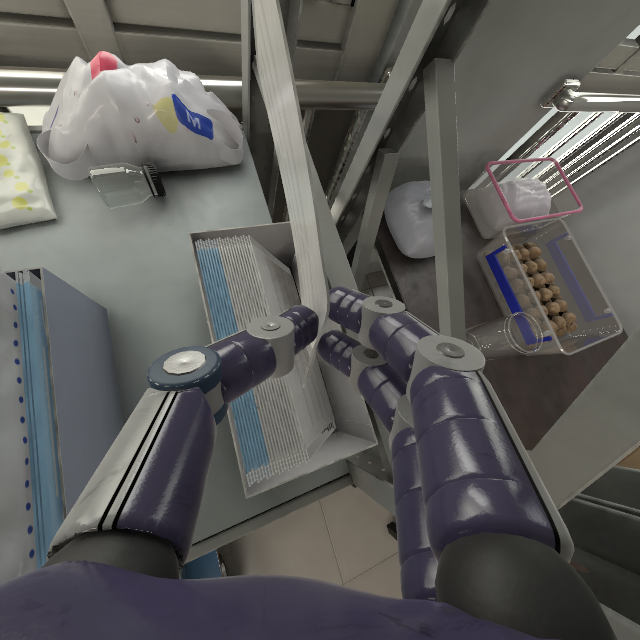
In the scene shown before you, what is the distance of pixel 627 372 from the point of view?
75mm

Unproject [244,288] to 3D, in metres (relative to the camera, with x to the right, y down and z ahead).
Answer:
(-0.064, -0.027, 0.234)

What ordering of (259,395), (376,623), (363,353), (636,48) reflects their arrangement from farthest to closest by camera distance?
(636,48) > (259,395) > (363,353) > (376,623)

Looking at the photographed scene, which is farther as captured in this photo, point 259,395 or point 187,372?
point 259,395

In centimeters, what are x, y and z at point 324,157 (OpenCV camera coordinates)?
(1.1, -40.6, 68.6)

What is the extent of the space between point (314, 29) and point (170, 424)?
0.607 metres

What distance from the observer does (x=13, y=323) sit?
6.77 inches

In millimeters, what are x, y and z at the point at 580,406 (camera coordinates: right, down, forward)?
(83, 27, 87)

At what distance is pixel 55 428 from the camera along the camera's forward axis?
0.174 metres

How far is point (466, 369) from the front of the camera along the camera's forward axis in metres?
0.068

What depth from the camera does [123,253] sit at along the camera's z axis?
30.8 cm

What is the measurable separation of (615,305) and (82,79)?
71.01 inches

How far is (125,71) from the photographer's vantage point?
27.4 cm

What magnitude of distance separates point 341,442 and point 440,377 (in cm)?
21.6

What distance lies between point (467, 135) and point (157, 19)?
70.2cm

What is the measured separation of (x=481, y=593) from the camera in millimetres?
33

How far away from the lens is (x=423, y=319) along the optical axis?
68.2 centimetres

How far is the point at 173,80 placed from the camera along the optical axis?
0.293 m

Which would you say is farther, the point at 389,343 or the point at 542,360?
the point at 542,360

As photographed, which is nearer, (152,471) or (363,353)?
(152,471)

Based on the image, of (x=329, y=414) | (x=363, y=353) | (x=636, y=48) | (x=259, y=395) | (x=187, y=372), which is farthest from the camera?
(x=636, y=48)

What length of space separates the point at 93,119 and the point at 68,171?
0.064 metres

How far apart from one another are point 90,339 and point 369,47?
1.986 feet
